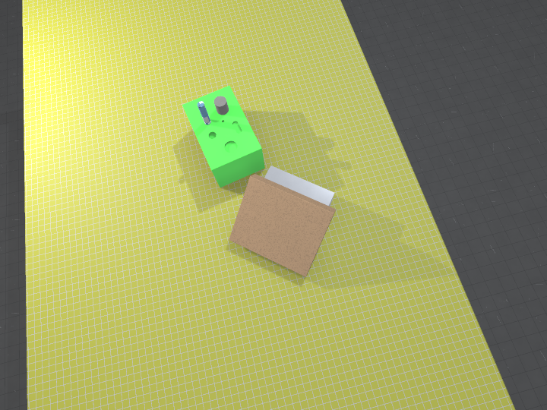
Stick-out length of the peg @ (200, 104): 2 inches
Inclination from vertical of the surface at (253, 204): 53 deg
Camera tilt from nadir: 19 deg
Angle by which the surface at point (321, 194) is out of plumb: 90 deg
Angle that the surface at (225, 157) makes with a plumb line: 90 deg
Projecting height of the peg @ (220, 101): 1 inch
